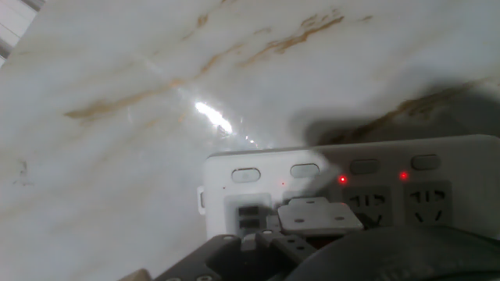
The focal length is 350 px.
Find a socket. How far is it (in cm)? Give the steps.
Location: (427, 194)
Endpoints: (404, 204), (451, 202)
Span in pixels = sqrt((451 - 404)^2 + (204 - 202)^2) = 47 px
Actual span: about 3.3 cm
Distance = focal length * actual span / span in pixels = 350 * 3.3 / 47 = 24.6 cm
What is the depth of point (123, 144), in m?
0.279
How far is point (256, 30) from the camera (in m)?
0.276
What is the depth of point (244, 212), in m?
0.249
